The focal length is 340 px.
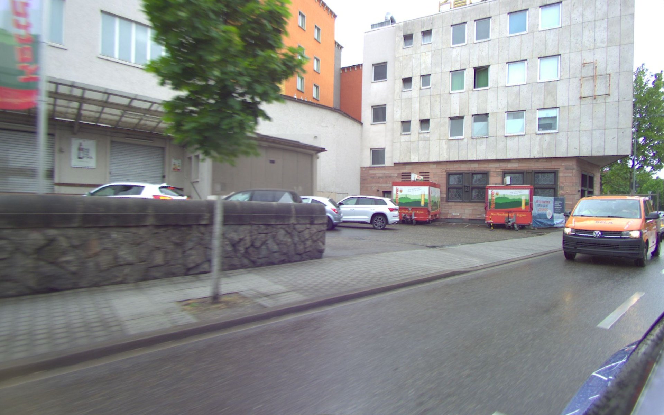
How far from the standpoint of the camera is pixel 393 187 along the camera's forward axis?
23.0 meters

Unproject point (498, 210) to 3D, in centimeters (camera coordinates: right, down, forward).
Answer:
(1022, 40, 2055)

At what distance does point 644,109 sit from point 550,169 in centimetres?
1688

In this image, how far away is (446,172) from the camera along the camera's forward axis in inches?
1014

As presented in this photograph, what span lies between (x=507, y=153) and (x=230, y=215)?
2227 centimetres

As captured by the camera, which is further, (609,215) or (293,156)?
(293,156)

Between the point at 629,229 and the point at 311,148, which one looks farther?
the point at 311,148

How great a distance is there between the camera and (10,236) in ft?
15.7

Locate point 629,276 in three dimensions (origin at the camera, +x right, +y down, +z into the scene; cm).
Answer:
(660, 154, 750)

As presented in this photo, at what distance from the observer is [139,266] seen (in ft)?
19.2

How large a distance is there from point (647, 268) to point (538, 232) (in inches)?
412

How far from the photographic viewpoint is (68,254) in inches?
205

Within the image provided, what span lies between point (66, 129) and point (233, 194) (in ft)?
28.3

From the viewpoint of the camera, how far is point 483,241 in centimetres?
1378

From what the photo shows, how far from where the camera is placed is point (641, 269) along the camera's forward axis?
8422 mm

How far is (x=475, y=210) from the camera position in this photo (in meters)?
24.8

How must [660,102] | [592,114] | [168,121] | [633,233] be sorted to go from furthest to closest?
[660,102]
[592,114]
[633,233]
[168,121]

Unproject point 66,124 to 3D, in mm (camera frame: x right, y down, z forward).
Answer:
(-11517, -3371, 15148)

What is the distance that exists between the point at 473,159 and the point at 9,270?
26.0m

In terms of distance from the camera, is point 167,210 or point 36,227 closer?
point 36,227

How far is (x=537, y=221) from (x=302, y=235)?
18.3 metres

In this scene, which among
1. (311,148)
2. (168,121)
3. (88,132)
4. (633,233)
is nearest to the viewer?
(168,121)

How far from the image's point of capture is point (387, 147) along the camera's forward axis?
27938 mm
